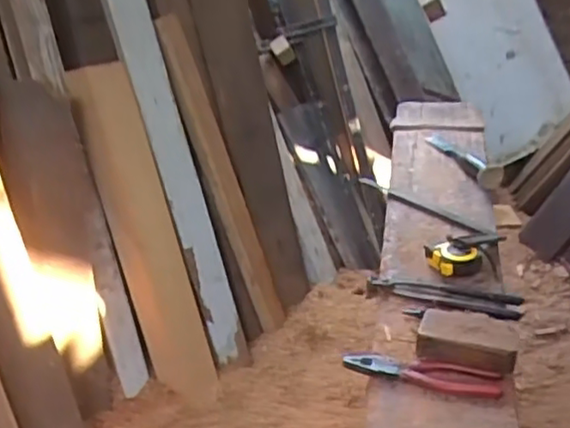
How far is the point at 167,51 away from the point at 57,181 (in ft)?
0.926

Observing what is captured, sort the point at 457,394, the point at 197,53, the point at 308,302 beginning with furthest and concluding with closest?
the point at 308,302 → the point at 197,53 → the point at 457,394

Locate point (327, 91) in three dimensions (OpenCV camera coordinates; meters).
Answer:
(0.103, -0.297, 1.603)

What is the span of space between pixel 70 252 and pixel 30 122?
0.227 m

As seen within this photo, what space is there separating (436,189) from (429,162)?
0.124 meters

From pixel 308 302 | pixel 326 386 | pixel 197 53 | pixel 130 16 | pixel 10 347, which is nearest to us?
pixel 10 347

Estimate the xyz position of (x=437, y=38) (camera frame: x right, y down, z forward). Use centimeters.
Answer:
(41.6, -48.0, 180.3)

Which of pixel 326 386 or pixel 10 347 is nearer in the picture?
pixel 10 347

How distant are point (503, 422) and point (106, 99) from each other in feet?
2.518

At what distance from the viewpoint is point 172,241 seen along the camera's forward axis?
1.221 metres

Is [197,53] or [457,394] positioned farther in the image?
[197,53]

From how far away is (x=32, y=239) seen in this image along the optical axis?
107.4 cm

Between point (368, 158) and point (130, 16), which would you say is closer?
point (130, 16)

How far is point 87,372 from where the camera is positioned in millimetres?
1120

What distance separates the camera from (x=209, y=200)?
49.67 inches

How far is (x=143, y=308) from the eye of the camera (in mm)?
1208

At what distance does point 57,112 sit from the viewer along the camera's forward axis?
3.471 feet

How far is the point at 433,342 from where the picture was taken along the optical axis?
829 mm

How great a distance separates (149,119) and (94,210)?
0.180 meters

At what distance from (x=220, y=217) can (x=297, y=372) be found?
15.94 inches

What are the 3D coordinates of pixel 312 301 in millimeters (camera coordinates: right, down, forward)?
(65, 210, 1589)

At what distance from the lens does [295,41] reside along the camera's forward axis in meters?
1.544

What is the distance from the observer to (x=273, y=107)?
150.0cm
